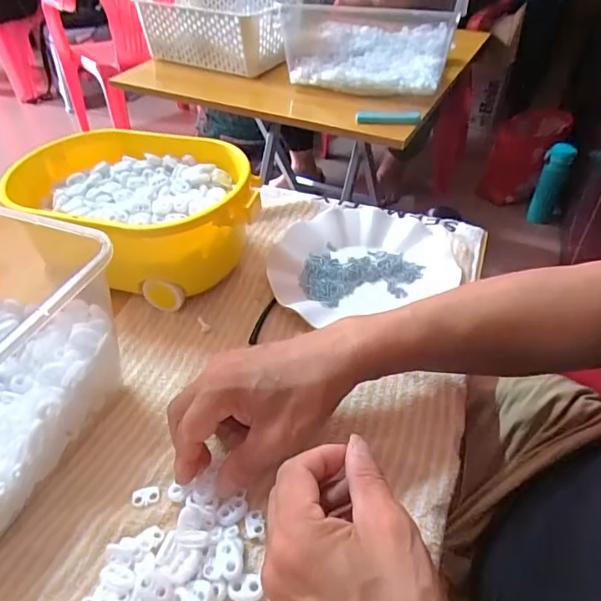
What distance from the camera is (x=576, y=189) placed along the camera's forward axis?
4.463 feet

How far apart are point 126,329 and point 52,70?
6.414 ft

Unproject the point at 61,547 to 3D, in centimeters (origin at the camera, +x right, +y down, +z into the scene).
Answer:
(-15.7, 16.1, 32.0)

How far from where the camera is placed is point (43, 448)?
320mm

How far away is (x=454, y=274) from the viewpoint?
1.578 feet

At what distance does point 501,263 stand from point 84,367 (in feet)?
4.02

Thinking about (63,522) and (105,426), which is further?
(105,426)

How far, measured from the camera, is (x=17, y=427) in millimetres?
327

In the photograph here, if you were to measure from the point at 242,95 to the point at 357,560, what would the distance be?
793 millimetres

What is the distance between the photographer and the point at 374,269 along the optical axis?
49.8 cm

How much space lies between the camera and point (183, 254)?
1.402ft

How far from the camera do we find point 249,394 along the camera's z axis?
0.31 metres

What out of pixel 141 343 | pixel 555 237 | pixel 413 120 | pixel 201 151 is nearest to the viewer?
pixel 141 343

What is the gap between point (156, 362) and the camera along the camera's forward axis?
0.43 m

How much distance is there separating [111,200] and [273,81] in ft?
1.72

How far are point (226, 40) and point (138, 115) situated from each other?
1.18 metres

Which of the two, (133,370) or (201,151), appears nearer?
(133,370)

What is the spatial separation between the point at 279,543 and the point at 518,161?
1.48 m

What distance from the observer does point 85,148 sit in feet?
1.69

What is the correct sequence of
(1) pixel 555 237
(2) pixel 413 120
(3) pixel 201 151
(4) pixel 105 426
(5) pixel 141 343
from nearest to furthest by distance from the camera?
1. (4) pixel 105 426
2. (5) pixel 141 343
3. (3) pixel 201 151
4. (2) pixel 413 120
5. (1) pixel 555 237

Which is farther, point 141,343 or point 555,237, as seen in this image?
point 555,237

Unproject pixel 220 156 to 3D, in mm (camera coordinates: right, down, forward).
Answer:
(-83, -149, 502)

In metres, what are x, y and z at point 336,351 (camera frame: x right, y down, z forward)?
(0.023, 0.033, 0.324)
